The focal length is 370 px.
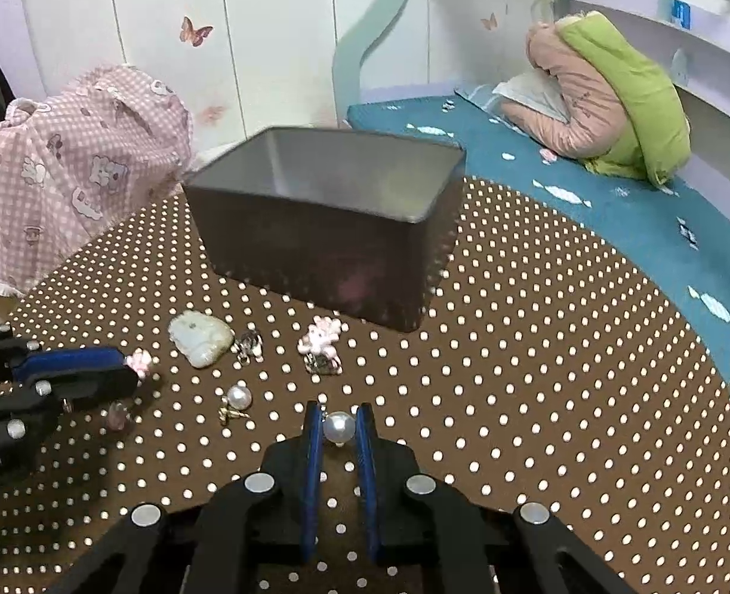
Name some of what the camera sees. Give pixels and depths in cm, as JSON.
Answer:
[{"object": "open dark metal rectangular box", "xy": [326, 244], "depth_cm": 17.3}, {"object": "teal bed", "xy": [641, 223], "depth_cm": 78.2}, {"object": "pale green jade pendant", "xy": [201, 337], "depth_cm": 18.5}, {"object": "round white pearl earring", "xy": [338, 426], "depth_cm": 12.7}]

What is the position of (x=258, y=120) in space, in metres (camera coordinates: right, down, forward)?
(-0.411, -0.711, 1.308)

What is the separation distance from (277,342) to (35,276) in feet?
2.744

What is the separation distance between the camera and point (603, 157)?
0.954 m

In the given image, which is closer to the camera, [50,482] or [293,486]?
[293,486]

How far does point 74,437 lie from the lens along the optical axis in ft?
0.472

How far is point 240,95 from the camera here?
1216mm

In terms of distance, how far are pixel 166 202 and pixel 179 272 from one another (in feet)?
0.422

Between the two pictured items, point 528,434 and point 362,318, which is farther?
point 362,318

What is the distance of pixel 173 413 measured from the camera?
15.9 centimetres

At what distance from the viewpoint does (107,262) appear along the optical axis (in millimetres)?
256

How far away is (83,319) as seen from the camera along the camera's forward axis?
209mm

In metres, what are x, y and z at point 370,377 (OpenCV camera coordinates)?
(0.003, 0.039, 0.175)

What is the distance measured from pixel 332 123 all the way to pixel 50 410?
60.35 inches

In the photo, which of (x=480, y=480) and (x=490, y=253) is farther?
(x=490, y=253)

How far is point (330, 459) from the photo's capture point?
0.144 m

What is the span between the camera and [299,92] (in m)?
1.288

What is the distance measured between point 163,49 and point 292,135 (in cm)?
127.8
